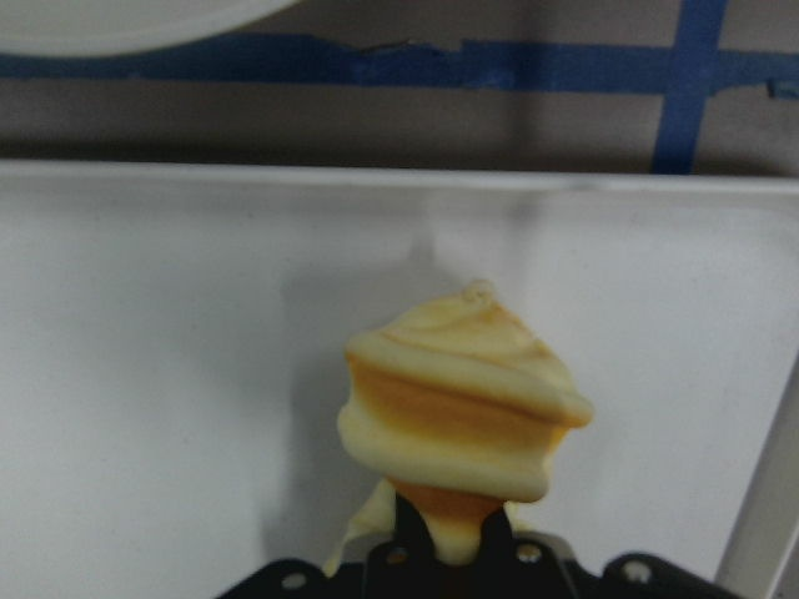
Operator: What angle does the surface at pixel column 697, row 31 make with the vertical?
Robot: about 88 degrees
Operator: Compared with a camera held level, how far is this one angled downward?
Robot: about 67 degrees
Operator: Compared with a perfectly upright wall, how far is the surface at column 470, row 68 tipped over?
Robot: about 88 degrees
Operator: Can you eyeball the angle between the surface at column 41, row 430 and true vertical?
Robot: about 88 degrees
